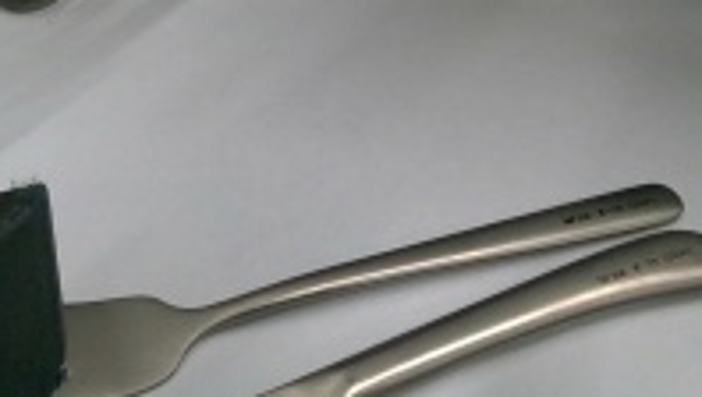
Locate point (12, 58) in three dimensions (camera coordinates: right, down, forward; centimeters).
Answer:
(-9.6, -4.0, 21.8)

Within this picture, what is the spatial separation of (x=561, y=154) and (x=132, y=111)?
12.0 cm

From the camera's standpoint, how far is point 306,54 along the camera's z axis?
0.765ft

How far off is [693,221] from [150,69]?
15.7 centimetres

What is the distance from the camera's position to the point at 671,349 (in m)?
0.178

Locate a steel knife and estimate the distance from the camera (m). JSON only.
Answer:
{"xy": [359, 388], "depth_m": 0.159}

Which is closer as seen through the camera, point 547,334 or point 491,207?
point 547,334

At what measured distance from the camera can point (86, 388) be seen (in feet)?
0.505

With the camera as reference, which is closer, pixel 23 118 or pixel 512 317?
pixel 512 317

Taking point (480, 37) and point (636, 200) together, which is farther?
point (480, 37)

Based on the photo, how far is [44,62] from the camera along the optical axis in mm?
218

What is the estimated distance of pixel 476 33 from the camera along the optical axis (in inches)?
9.84

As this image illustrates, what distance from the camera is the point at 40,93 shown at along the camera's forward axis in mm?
209

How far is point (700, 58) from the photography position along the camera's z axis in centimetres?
25.5

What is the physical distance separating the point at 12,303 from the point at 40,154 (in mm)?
130

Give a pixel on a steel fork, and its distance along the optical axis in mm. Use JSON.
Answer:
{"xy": [395, 264], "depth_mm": 182}

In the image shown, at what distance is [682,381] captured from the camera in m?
0.172

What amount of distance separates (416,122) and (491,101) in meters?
0.026

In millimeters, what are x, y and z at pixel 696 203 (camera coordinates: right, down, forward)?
(95, 1, 210)
